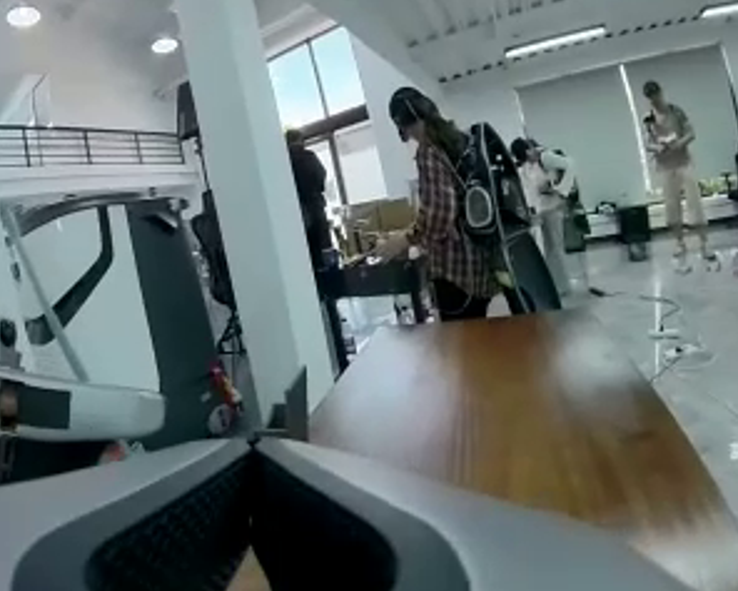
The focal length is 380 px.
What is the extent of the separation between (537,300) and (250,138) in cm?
118.9

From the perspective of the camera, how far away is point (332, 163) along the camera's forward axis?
700.6cm

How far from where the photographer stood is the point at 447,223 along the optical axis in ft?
4.724

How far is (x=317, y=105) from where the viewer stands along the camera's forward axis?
6745mm

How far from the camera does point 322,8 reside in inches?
91.60

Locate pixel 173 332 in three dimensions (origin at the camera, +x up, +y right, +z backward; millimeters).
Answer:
(-156, -725, -1285)

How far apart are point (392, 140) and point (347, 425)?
631.9 centimetres

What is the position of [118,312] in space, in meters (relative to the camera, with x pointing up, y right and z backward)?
(-0.077, -0.848, -1.100)

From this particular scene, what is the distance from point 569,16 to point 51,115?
739.0cm

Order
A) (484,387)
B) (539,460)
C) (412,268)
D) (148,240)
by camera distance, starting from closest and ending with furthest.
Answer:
(539,460), (484,387), (148,240), (412,268)

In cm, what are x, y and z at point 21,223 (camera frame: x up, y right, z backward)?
(22.8, -114.6, -88.9)

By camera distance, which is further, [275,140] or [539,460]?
[275,140]

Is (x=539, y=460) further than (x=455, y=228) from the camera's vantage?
No

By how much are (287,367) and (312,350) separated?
0.116 m

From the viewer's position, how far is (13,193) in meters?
3.824

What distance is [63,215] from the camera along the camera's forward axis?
954 mm

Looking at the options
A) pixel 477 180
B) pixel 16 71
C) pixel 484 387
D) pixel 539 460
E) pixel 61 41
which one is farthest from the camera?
pixel 61 41

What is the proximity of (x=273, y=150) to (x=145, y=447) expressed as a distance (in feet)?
3.782

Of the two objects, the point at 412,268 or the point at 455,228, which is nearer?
the point at 455,228

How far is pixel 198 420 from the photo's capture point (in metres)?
1.334

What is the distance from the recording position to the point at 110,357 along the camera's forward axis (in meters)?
1.069

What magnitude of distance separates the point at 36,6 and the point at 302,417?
654.4 centimetres

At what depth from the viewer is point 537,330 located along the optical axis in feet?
3.136
